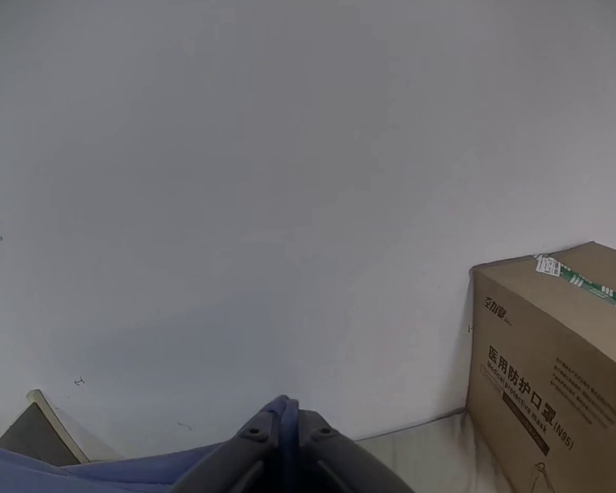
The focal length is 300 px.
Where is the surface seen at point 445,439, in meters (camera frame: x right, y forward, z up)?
(0.434, 0.719, -0.565)

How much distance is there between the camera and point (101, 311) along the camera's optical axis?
686 mm

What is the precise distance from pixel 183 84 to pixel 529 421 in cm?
110.2

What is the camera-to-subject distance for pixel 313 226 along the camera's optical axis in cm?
68.8

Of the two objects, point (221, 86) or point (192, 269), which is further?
point (192, 269)

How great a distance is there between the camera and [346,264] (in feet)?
2.328

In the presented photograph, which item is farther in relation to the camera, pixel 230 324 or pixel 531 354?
pixel 230 324

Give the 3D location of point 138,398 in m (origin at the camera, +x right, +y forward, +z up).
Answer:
(-0.529, 0.746, -0.459)

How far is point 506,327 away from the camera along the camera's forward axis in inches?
23.52

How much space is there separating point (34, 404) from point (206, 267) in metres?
0.904

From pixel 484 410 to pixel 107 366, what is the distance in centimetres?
115.3

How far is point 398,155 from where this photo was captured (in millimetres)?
668

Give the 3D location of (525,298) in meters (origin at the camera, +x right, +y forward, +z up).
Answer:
(0.465, 0.524, -0.091)

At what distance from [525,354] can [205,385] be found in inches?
32.63

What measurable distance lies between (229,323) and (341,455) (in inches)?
27.41

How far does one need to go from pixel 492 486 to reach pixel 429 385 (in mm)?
366

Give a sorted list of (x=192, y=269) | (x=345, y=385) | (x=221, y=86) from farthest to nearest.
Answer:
(x=345, y=385) > (x=192, y=269) > (x=221, y=86)

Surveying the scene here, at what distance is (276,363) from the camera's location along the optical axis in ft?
2.455

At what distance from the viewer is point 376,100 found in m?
0.640

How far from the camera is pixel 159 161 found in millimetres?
631

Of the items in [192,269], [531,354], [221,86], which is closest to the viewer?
[531,354]

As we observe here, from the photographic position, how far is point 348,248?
70.3cm
